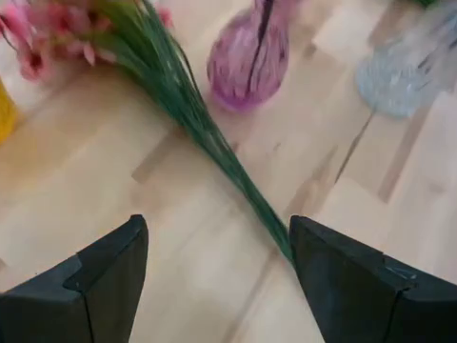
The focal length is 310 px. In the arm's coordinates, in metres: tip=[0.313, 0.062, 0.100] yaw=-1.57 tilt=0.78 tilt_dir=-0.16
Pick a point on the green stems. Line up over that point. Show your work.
Green stems: pixel (212, 143)
Where the gripper would land: (183, 267)
Error right in the picture ≈ 0.019 m
Error up in the picture ≈ 0.087 m
Picture right, in the arm's axes = (cos(yaw), sin(yaw)) = (cos(-1.57), sin(-1.57)) = (0.001, -1.000)
Picture up, in the arm's axes = (-sin(yaw), cos(yaw)) = (1.000, 0.001)
Move = error right · picture right + error up · picture up = 0.019 · (0.001, -1.000) + 0.087 · (1.000, 0.001) = (0.087, -0.019) m
Goal = tip + move = (0.313, 0.062) + (0.087, -0.019) = (0.400, 0.043) m
Length of the move = √(0.087² + (-0.019)²) = 0.089 m
Already lined up (within 0.02 m)? 0.089 ≥ 0.02, so no
